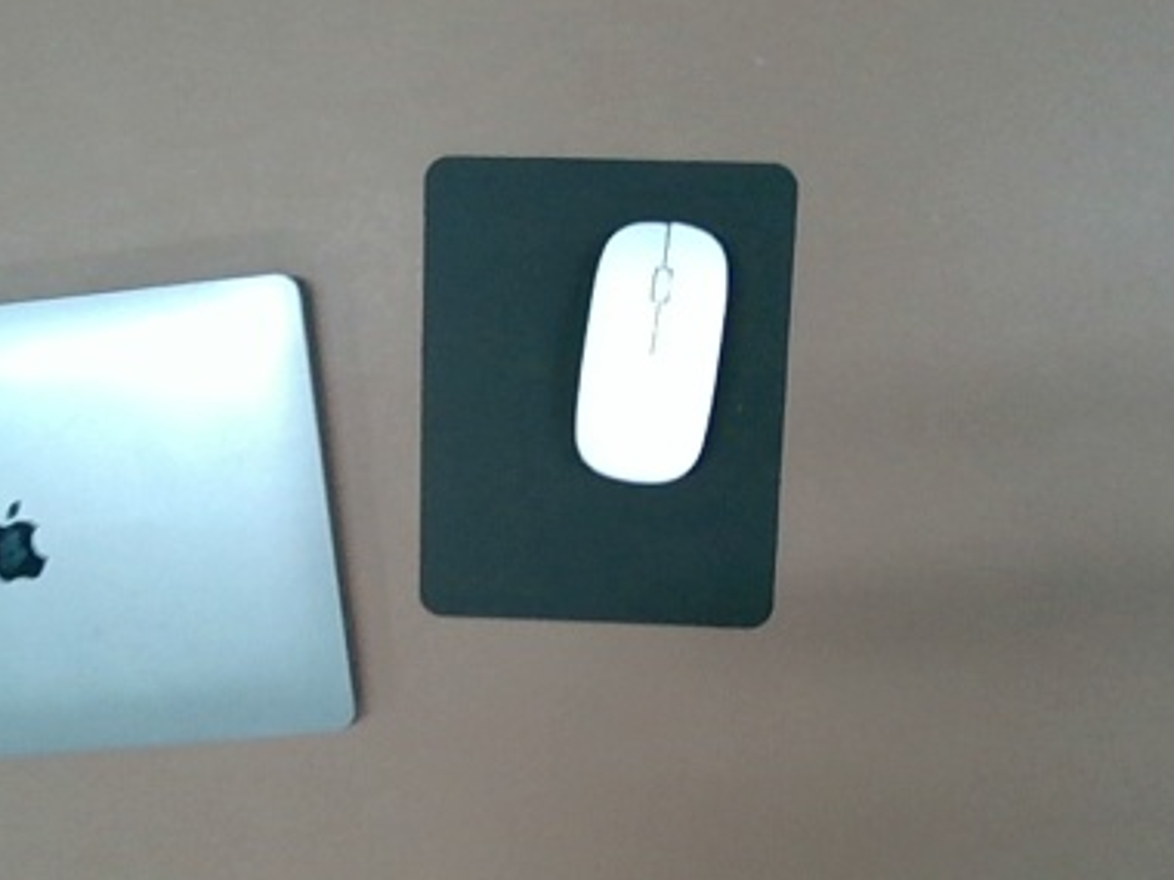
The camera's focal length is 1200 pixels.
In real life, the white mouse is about 11.4 cm long.
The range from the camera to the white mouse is 52.0 cm.
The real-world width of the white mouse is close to 5.9 cm.
